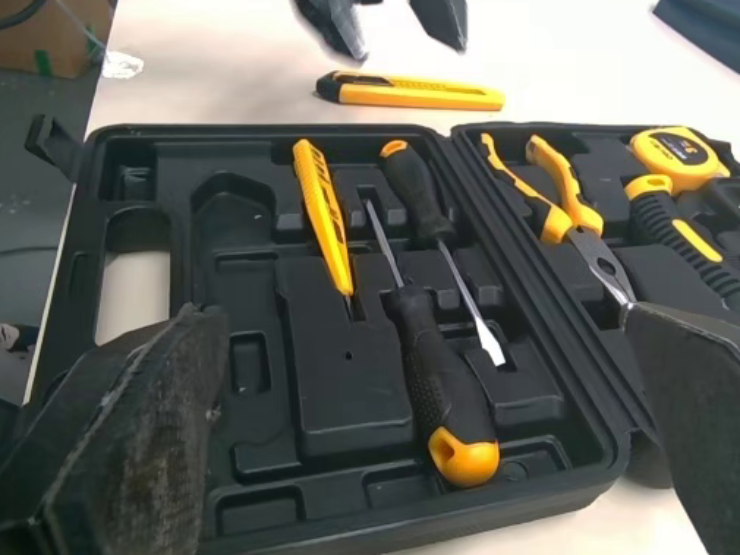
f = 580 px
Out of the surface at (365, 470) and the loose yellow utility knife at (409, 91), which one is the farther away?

Probably the loose yellow utility knife at (409, 91).

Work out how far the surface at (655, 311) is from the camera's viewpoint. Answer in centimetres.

Close to 8.8 cm.

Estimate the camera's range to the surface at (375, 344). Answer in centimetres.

Depth: 22.3 cm.

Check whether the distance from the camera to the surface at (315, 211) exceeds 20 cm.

Yep.

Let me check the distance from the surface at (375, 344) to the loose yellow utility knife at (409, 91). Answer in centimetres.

Straight line: 25.7 cm.

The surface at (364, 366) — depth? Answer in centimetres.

That's 21.4 cm.

